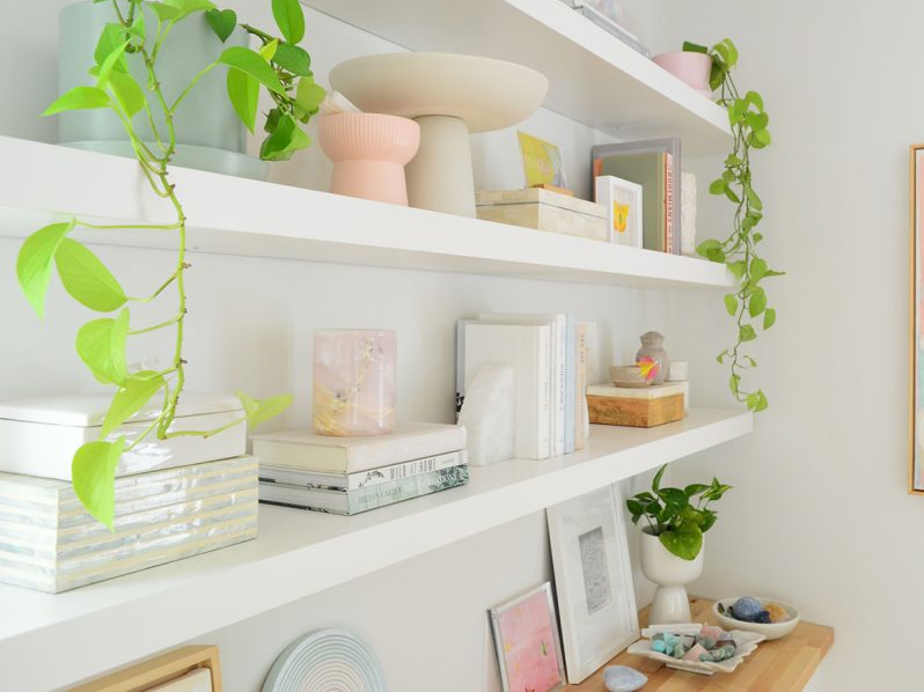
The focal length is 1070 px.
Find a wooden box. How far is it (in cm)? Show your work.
Location: (544, 212)
Edges: (477, 200), (607, 222)
Span in pixels = sqrt((607 - 477)**2 + (222 - 200)**2) = 132 px
Real span ~ 17.2 cm
Depth = focal length * real span / span in pixels = 1070 * 17.2 / 132 = 139.4 cm
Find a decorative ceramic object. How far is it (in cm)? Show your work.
Location: (441, 111)
Edges: (330, 73), (514, 123)
Span in pixels = sqrt((514 - 330)**2 + (123 - 73)**2) = 191 px
Real span ~ 22.0 cm
Depth = focal length * real span / span in pixels = 1070 * 22.0 / 191 = 123.2 cm
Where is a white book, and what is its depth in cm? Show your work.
Location: (356, 448)
Edges: (256, 455), (464, 441)
Span in pixels = sqrt((464 - 256)**2 + (455 - 441)**2) = 208 px
Real span ~ 22.1 cm
Depth = focal length * real span / span in pixels = 1070 * 22.1 / 208 = 113.7 cm
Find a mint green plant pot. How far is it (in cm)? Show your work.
Location: (175, 71)
Edges: (60, 43), (266, 166)
Span in pixels = sqrt((266 - 60)**2 + (166 - 43)**2) = 240 px
Real span ~ 21.3 cm
Depth = focal length * real span / span in pixels = 1070 * 21.3 / 240 = 95.0 cm
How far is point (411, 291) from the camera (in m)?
1.43
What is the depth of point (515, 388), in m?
1.42
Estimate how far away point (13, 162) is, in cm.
78.9
